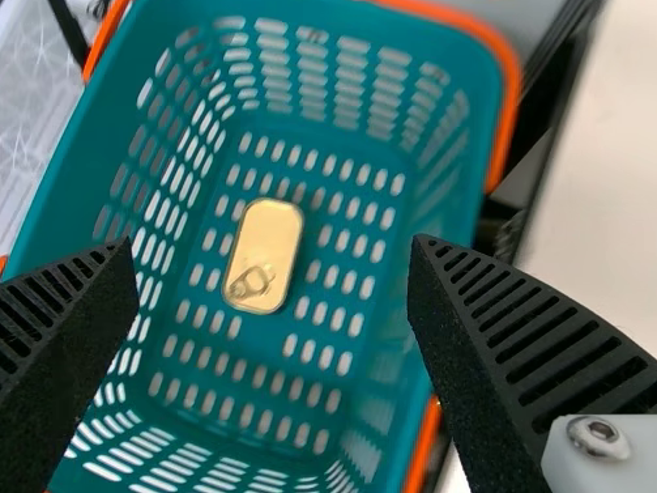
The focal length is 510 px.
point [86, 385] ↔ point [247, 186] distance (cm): 42
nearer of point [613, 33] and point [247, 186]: point [613, 33]
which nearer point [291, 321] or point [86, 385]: point [86, 385]
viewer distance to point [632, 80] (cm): 29
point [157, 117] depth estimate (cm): 40
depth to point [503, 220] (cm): 32
